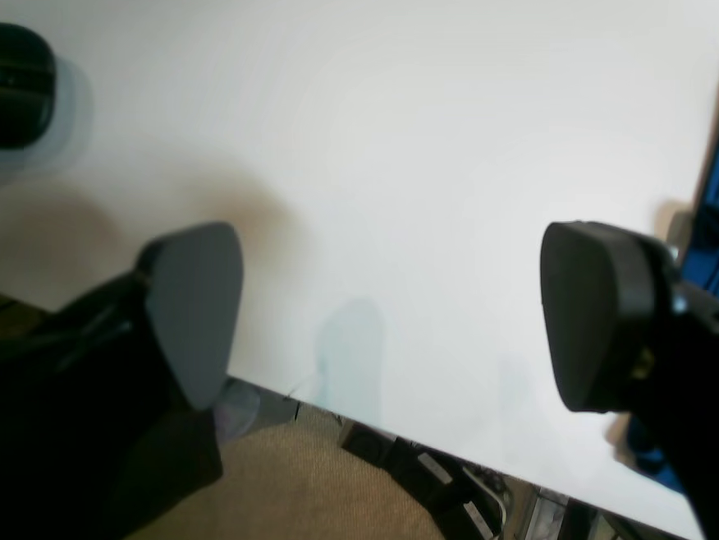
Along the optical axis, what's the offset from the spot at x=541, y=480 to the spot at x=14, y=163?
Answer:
0.037m
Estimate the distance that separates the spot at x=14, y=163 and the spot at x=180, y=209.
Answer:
0.088m
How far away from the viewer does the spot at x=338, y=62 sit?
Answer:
0.236m
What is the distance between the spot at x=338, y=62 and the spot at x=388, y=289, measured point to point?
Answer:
0.122m
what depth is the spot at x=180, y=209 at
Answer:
0.238m
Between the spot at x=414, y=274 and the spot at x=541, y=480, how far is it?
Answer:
0.117m
